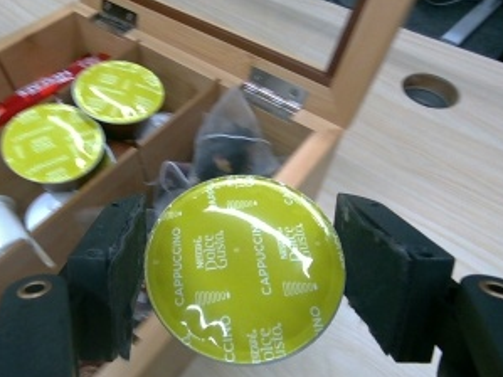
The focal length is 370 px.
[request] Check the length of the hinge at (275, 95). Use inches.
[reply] 1.4 in
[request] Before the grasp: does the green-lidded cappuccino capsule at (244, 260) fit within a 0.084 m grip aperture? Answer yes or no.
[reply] yes
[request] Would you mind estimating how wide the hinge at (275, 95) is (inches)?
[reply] 0.8 in
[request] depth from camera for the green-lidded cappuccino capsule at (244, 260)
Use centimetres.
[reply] 8.1 cm
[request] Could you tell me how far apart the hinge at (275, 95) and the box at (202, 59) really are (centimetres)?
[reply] 5.7 cm
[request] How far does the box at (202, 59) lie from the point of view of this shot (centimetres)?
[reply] 23.8 cm
